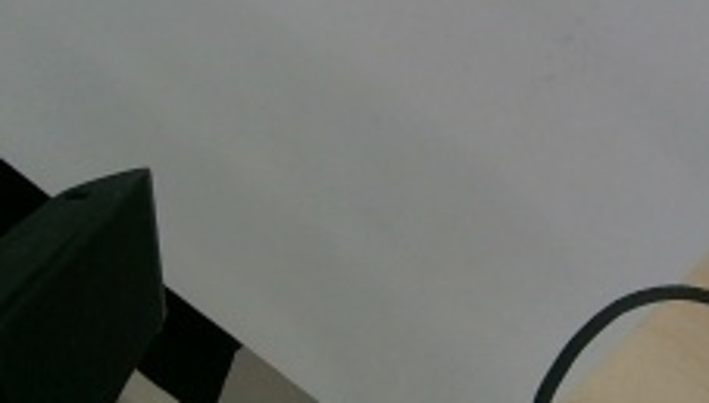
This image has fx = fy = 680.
Operator: Find the distance between pixel (598,363) and the camera. Reply in plain English.
Robot: Close to 35.5 cm.
Operator: What's the distance to pixel (273,114) from the camera position? Reply in plain English.
Robot: The camera is 34.4 cm from pixel (273,114).
Operator: Pixel (351,17) — depth? Reply in plain English.
Robot: I'd say 32.7 cm.
Operator: please estimate depth for pixel (441,54)
Reply in plain English.
Robot: Its depth is about 32.5 cm.
